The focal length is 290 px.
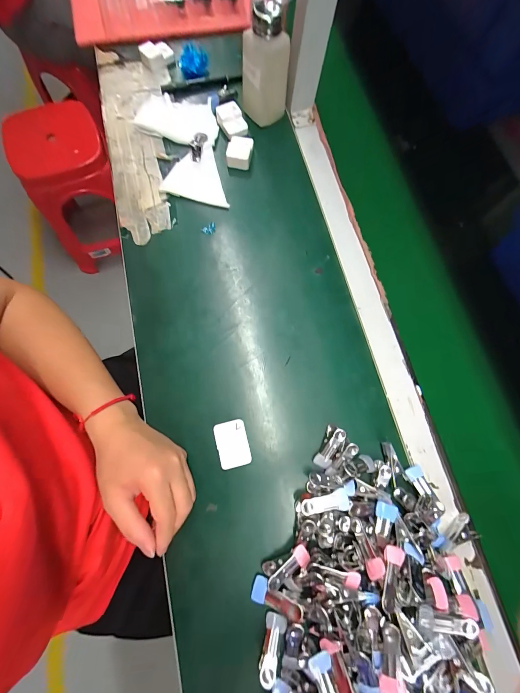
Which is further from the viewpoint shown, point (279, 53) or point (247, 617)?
point (279, 53)

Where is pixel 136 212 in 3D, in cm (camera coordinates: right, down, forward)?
(-17.9, -19.5, 41.8)

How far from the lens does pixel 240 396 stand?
0.37 metres

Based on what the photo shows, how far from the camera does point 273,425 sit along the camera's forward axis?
35.6 centimetres

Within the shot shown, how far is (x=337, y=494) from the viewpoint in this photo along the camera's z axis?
312 millimetres

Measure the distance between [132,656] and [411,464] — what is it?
75.7cm

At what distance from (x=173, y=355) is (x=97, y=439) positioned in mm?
126

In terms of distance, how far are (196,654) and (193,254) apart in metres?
0.47

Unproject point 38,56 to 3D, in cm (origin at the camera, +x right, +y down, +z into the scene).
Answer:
(-72.1, -94.4, 93.8)

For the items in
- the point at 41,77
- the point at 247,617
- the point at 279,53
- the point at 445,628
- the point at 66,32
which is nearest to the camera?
the point at 445,628

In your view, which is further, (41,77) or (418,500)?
(41,77)

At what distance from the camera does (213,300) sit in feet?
1.30

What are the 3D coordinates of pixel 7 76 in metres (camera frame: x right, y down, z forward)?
(-0.829, -0.890, 0.947)

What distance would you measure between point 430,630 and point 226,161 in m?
0.61

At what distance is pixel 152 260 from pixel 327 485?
36.6cm

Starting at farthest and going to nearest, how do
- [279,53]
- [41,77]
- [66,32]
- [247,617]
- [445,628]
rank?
[41,77] > [66,32] > [279,53] > [247,617] > [445,628]

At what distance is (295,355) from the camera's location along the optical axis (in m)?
0.38

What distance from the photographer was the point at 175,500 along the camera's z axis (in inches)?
10.82

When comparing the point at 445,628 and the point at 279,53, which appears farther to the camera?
the point at 279,53

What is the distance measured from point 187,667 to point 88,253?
1.16m

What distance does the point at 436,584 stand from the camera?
28.2 centimetres

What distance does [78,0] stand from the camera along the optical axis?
53.3cm

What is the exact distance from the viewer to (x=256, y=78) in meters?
0.42
